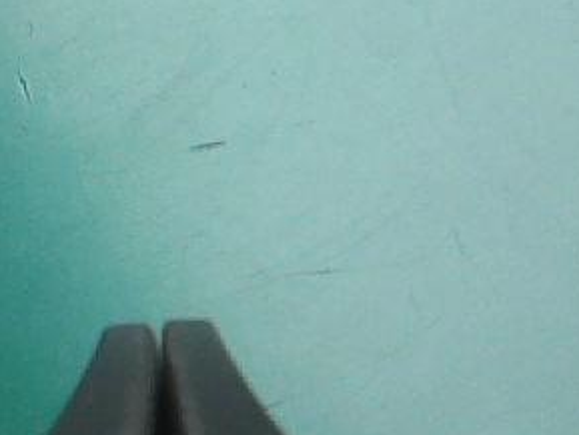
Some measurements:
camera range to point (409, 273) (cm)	22.9
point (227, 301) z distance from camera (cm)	22.7
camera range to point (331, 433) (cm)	21.9
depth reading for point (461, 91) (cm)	24.1
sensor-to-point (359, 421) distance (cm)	21.9
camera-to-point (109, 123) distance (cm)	24.1
